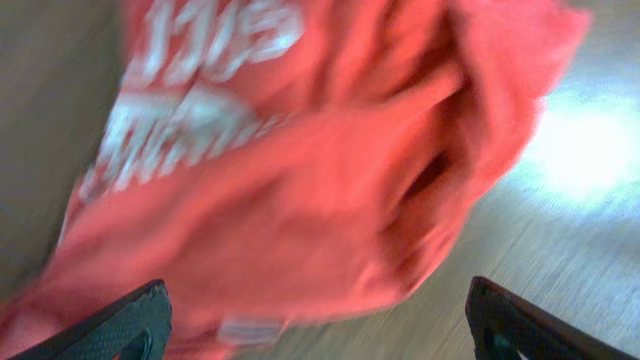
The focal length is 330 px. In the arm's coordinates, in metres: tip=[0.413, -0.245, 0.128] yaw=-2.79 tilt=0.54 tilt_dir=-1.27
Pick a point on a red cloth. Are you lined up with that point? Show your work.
Red cloth: at (370, 135)
Where the gripper would land: (313, 246)
Gap right in the picture ≈ 0.036 m
Gap up in the picture ≈ 0.073 m
Picture right, in the arm's axes = (cos(yaw), sin(yaw)) = (cos(-2.79), sin(-2.79)) = (-0.939, -0.344)
Picture up, in the arm's axes = (-sin(yaw), cos(yaw)) = (0.344, -0.939)
Move = gap right × picture right + gap up × picture up = 0.036 × (-0.939, -0.344) + 0.073 × (0.344, -0.939) = (-0.009, -0.081) m
New position = tip + move = (0.413, -0.245) + (-0.009, -0.081) = (0.404, -0.326) m
Length of the move = √((-0.009)² + (-0.081)²) = 0.081 m
Lined up (within 0.02 m)? 0.081 ≥ 0.02, so no
